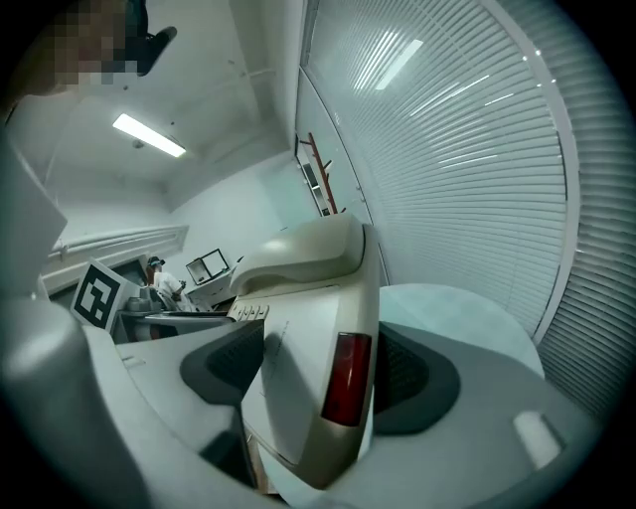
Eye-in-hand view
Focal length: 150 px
From where the camera is, is the surface at 221,175 the more distant one compared to the surface at 434,206?

yes

What's the camera's distance to the surface at 205,242? Roughly is fine. Tell me briefly.

Approximately 2.7m.

depth check: the surface at 348,119 beyond the surface at 228,297?

no

Which sits further from the lens, the surface at 387,201 or the surface at 227,210? Tell me briefly.

The surface at 227,210 lies farther out.

Based on this photo, what's the distance between the surface at 227,210 and the surface at 221,175? Roughly is fine. Tell me briefly.

Just about 0.7m.

Estimate the distance that separates the surface at 205,242 and the surface at 228,297. Roughly is fine. Tell me briefly.

Somewhere around 1.3m.

